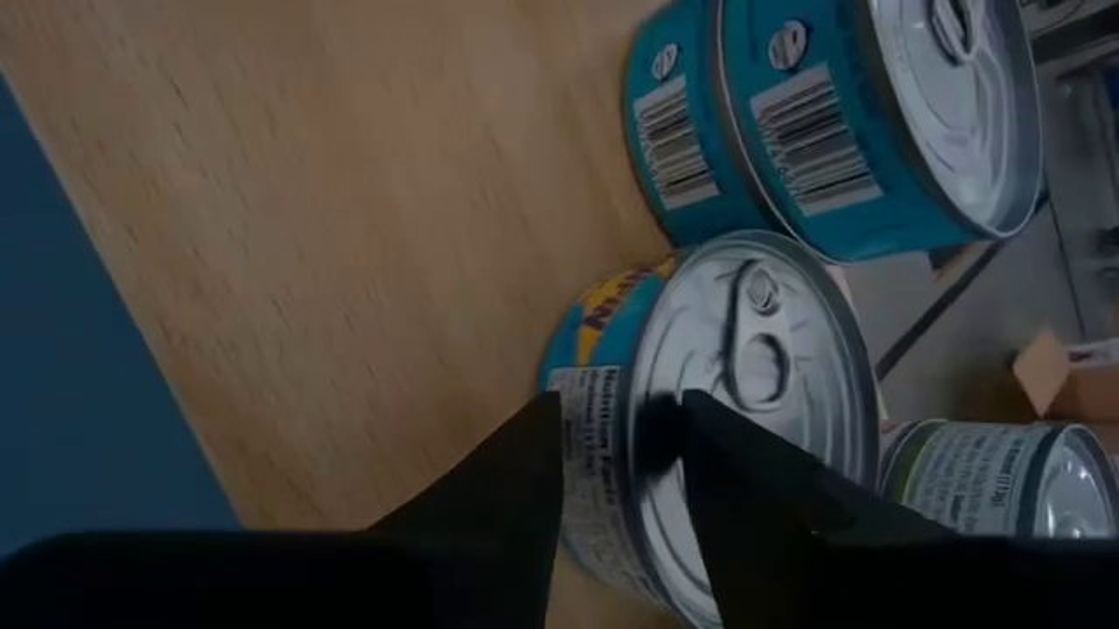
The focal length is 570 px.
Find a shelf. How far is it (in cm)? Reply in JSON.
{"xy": [315, 228], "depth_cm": 10.0}
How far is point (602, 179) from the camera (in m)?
0.14
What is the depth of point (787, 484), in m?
0.07
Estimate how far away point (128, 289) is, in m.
0.08
